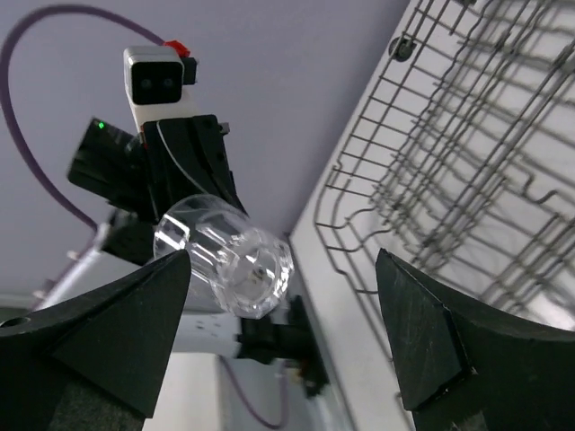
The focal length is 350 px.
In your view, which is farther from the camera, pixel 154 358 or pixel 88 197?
pixel 88 197

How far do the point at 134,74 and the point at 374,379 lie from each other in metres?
0.479

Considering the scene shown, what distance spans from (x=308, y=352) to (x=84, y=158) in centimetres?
50.8

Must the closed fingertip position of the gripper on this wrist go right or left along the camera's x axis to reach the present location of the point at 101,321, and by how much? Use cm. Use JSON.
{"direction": "left", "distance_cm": 4.0}

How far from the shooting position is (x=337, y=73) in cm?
70.8

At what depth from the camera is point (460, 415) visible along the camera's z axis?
75 mm

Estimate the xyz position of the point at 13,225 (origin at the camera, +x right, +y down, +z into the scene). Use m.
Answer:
(-0.586, 0.026, 0.730)

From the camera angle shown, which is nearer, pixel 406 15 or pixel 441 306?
pixel 441 306

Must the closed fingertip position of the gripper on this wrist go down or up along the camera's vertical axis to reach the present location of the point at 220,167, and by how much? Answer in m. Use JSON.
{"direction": "up", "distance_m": 0.056}

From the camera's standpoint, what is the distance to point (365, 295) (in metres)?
0.563

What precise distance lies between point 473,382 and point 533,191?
358 mm

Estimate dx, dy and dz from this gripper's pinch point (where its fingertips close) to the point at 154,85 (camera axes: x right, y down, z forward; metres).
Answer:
(-0.111, -0.124, 0.142)

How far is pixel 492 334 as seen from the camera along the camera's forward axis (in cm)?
6.2

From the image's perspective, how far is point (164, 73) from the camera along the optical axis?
287mm

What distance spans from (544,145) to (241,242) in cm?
33.6

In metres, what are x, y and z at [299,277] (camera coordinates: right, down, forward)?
(0.011, 0.141, 0.776)

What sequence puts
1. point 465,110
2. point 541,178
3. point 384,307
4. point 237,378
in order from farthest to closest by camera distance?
point 237,378, point 465,110, point 541,178, point 384,307

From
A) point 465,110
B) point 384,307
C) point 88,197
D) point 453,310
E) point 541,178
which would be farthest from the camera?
point 88,197

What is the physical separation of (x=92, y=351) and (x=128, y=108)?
66.0 centimetres

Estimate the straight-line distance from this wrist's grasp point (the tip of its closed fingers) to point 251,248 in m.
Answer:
0.043

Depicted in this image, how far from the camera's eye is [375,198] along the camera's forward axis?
0.585 metres

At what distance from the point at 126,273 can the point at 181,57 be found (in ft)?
0.874

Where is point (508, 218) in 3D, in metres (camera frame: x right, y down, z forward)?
(0.227, 0.005, 0.372)

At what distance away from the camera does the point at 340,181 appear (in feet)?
2.333

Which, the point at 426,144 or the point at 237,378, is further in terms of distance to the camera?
the point at 237,378

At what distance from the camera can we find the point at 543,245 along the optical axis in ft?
1.094

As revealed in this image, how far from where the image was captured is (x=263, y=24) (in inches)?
24.80
